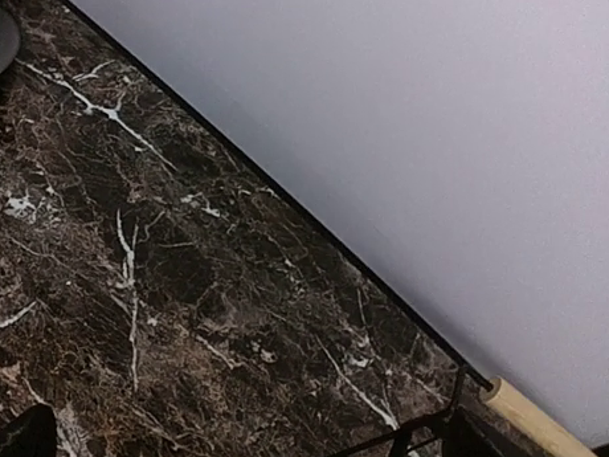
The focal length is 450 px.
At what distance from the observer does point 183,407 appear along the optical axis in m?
0.335

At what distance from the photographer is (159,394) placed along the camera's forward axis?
330 mm

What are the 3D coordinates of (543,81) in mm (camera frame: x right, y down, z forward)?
(220, -129, 359)

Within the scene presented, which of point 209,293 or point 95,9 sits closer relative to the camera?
point 209,293

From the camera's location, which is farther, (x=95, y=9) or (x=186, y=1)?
(x=95, y=9)

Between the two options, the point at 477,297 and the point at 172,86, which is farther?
the point at 172,86

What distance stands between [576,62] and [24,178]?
51.3cm

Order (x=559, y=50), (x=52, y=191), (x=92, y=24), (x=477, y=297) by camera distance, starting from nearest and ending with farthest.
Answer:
1. (x=559, y=50)
2. (x=52, y=191)
3. (x=477, y=297)
4. (x=92, y=24)

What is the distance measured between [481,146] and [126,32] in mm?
466

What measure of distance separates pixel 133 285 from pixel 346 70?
29.3cm

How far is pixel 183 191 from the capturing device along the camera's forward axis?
45.4cm

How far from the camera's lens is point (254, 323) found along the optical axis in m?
0.413

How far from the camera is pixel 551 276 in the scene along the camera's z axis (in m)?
0.452

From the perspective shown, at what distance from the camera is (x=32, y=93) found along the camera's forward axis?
41.6 centimetres

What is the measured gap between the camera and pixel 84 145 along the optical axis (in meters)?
0.418

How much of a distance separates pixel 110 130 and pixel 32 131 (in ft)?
0.284

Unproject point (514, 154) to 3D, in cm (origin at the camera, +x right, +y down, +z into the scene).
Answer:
(20.6, -7.0, 40.8)

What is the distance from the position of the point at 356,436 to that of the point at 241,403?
0.122 metres

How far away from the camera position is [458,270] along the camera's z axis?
50.6 cm

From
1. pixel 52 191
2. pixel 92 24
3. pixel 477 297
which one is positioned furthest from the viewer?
pixel 92 24

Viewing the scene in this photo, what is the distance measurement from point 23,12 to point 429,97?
0.521 metres

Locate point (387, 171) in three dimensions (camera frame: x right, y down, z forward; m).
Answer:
(0.090, -0.061, 0.484)

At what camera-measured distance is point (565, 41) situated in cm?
33.1
